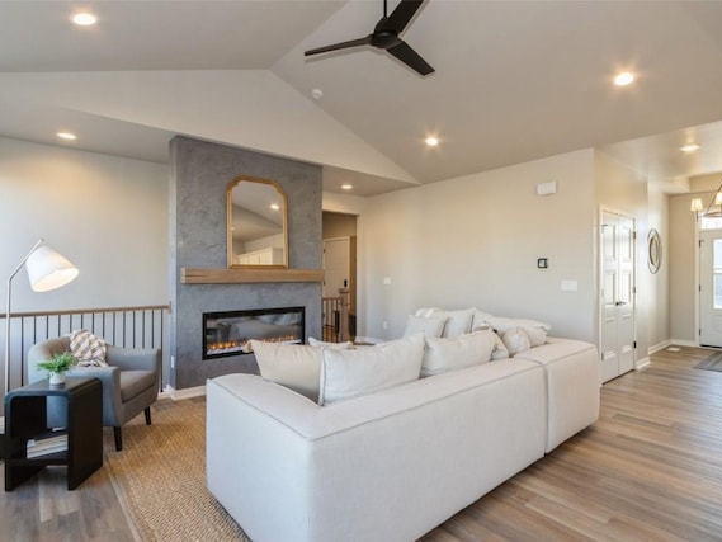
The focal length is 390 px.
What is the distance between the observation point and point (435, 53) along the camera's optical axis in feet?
11.9

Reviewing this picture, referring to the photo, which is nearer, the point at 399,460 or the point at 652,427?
the point at 399,460

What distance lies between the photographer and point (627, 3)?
9.27ft

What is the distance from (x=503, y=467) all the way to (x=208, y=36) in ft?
13.2

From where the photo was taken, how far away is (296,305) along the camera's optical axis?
509 centimetres

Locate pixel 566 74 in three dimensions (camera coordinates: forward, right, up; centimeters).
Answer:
(359, 186, 178)

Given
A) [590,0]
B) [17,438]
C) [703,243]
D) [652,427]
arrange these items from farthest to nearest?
[703,243], [652,427], [590,0], [17,438]

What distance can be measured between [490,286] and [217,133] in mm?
4083

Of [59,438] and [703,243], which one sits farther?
[703,243]

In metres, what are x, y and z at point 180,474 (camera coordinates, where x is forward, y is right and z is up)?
(2.52, -1.20, -1.35)

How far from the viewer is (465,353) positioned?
2.51 meters

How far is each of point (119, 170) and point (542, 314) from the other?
567cm

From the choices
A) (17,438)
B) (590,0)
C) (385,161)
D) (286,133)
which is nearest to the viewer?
(17,438)

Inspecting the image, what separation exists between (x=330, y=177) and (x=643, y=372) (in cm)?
514

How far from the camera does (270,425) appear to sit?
5.27 ft

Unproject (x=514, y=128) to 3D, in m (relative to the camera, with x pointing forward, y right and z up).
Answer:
(4.53, 1.76, 1.64)

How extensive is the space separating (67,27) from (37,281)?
5.96 feet

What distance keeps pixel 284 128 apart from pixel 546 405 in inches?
158

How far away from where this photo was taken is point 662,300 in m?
7.13

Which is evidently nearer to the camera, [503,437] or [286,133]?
[503,437]

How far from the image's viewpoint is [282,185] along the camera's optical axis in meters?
4.91

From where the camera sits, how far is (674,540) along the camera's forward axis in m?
2.02

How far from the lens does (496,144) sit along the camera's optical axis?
16.1 feet
